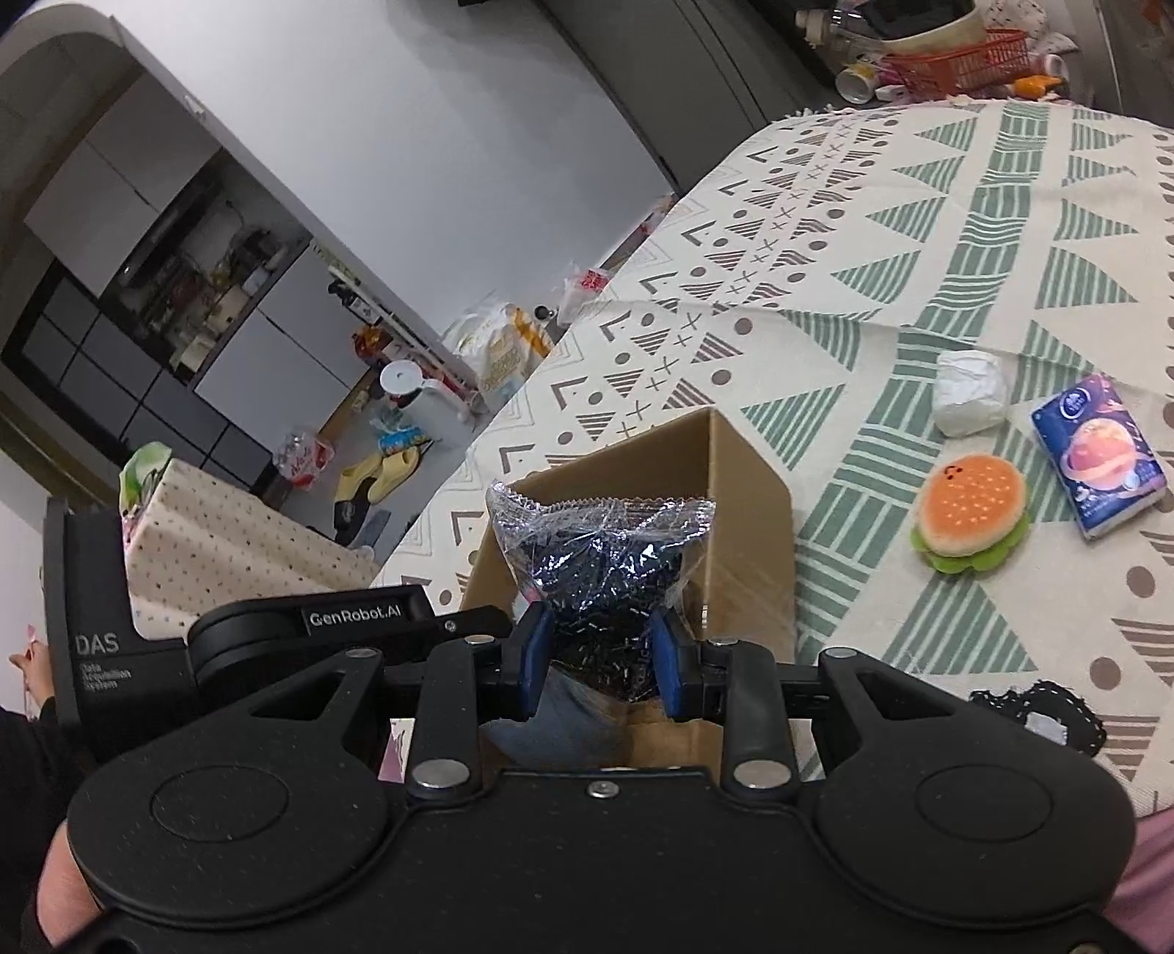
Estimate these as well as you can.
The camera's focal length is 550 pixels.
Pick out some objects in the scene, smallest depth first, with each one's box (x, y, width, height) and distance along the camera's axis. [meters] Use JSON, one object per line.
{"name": "hamburger toy", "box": [911, 454, 118, 120], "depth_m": 0.202}
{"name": "cardboard box", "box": [462, 409, 333, 359], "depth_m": 0.210}
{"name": "white wrapped item", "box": [932, 350, 77, 87], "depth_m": 0.237}
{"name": "white plastic bag", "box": [443, 300, 110, 113], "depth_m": 1.297}
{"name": "white plastic bag", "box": [556, 263, 56, 65], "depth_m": 1.436}
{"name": "yellow shoe", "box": [368, 447, 52, 57], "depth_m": 1.659}
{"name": "yellow shoe", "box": [334, 453, 49, 49], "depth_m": 1.872}

